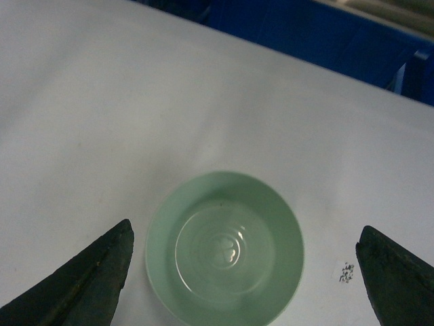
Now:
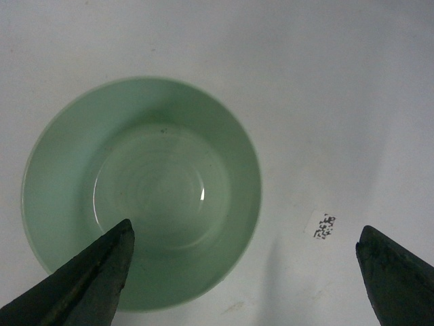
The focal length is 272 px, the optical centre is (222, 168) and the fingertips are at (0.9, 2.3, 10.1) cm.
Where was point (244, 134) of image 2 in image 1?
[281, 200]
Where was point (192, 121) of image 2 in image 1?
[243, 196]
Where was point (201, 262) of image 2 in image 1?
[261, 302]
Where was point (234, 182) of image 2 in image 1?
[278, 238]
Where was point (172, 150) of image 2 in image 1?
[228, 217]
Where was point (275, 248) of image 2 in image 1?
[313, 291]
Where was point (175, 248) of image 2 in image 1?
[238, 293]
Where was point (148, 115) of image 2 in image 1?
[211, 194]
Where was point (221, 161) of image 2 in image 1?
[265, 223]
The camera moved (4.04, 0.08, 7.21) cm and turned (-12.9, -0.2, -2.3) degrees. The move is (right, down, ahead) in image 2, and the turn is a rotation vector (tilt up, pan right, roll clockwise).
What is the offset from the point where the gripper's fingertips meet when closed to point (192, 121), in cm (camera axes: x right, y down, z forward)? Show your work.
Match in image 1: (243, 196)
Lens distortion: small
With the camera's turn undone = (243, 196) rotated by (12.9, 0.2, 2.3) degrees = (244, 135)
Shift in x = 244 − 192 = 52 px
Pixels from centre = 244 − 222 = 22 px
Depth = (focal length × move right − pixels from centre × move ahead) ÷ shift = (272 × 4.04 − 22 × 7.21) ÷ 52 = (1098.88 − 158.62) ÷ 52 = 940.26 ÷ 52 = 18.1 cm
Right of the camera = (x − centre x) × depth ÷ focal length = (192 − 222) × 18.1 ÷ 272 = -2.0 cm
Down from the camera = (y − centre y) × depth ÷ focal length = (121 − 168) × 18.1 ÷ 272 = -3.1 cm
From the fingertips = (right, down, depth) − fingertips = (-2.0, -3.1, 18.1) − (0.9, 2.3, 10.1) = (-2.9, -5.4, 8.0) cm
Would closing now pinch that exact spot? no
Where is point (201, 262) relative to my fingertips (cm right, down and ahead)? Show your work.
Match in image 1: (261, 302)
Lens distortion: small
With the camera's turn undone = (261, 302) rotated by (12.9, 0.2, 2.3) degrees = (255, 234)
Shift in x = 255 − 201 = 54 px
Pixels from centre = 255 − 222 = 33 px
Depth = (focal length × move right − pixels from centre × move ahead) ÷ shift = (272 × 4.04 − 33 × 7.21) ÷ 54 = (1098.88 − 237.93) ÷ 54 = 860.95 ÷ 54 = 15.9 cm
Right of the camera = (x − centre x) × depth ÷ focal length = (201 − 222) × 15.9 ÷ 272 = -1.2 cm
Down from the camera = (y − centre y) × depth ÷ focal length = (262 − 168) × 15.9 ÷ 272 = 5.5 cm
From the fingertips = (right, down, depth) − fingertips = (-1.2, 5.5, 15.9) − (0.9, 2.3, 10.1) = (-2.1, 3.2, 5.8) cm
Would closing now pinch that exact spot? no
